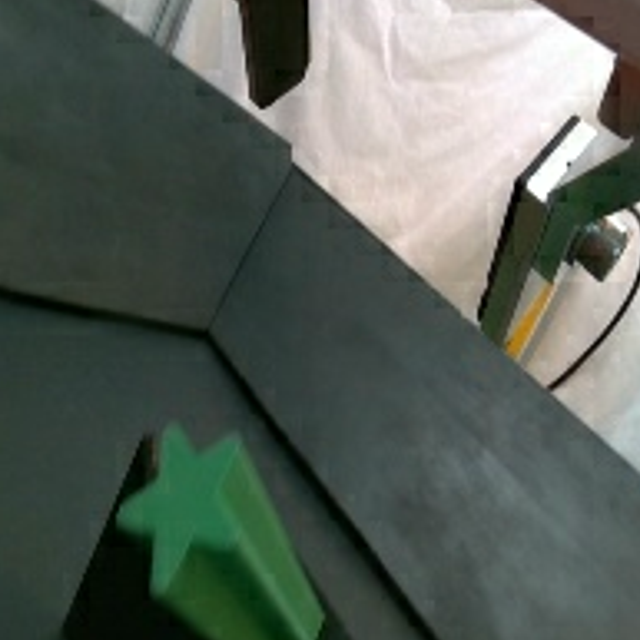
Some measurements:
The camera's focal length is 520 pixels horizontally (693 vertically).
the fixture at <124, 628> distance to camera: 20.8 centimeters
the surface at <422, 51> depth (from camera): 68.6 centimeters
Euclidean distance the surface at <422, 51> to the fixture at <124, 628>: 63.8 centimeters
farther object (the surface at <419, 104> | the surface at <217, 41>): the surface at <217, 41>
